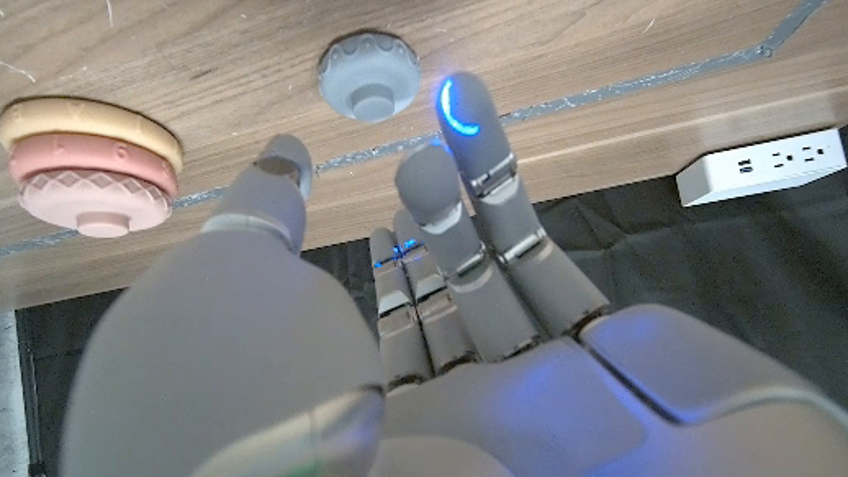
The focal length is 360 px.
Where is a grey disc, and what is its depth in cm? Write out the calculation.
Pixel: (367, 76)
Edge pixels: (318, 76), (419, 76)
Span in pixels = 419 - 318 = 101 px
Physical span ≈ 5.7 cm
Depth = focal length · physical span / span in pixels = 360 · 5.7 / 101 = 20.3 cm
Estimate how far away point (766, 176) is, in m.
0.42
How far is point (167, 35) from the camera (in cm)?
17.7
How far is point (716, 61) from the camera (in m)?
0.26
